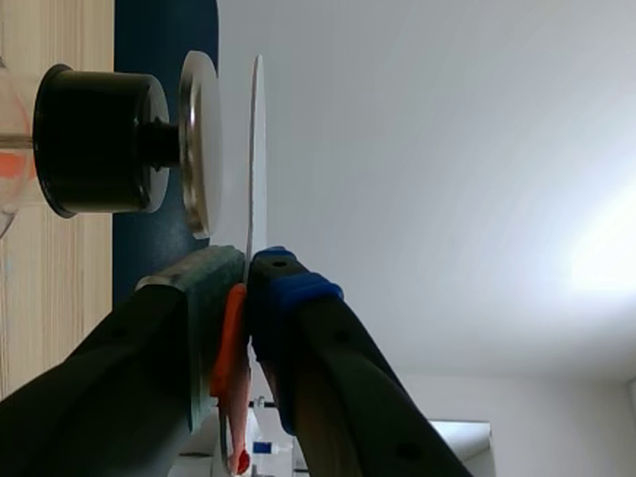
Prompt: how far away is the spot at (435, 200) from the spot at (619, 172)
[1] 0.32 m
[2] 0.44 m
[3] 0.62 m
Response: [2] 0.44 m

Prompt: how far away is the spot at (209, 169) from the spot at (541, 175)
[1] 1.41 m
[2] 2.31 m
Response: [1] 1.41 m

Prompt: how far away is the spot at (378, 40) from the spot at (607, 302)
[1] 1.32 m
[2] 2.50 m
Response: [1] 1.32 m

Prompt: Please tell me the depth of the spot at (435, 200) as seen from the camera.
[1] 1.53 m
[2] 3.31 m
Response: [1] 1.53 m

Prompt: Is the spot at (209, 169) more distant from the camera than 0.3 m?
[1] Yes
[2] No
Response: [2] No

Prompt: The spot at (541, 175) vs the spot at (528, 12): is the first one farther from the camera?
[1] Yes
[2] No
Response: [1] Yes

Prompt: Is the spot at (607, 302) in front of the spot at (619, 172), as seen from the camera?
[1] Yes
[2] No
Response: [2] No

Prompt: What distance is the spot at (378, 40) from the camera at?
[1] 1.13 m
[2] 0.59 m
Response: [1] 1.13 m

